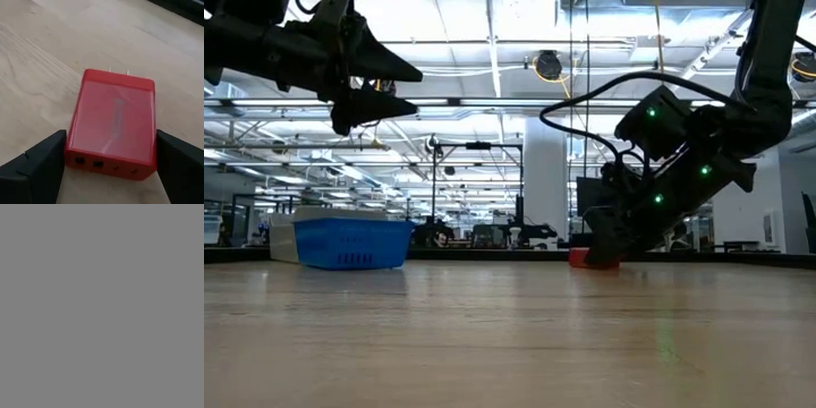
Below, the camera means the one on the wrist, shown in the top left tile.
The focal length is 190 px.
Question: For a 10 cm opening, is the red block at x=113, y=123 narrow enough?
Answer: Yes.

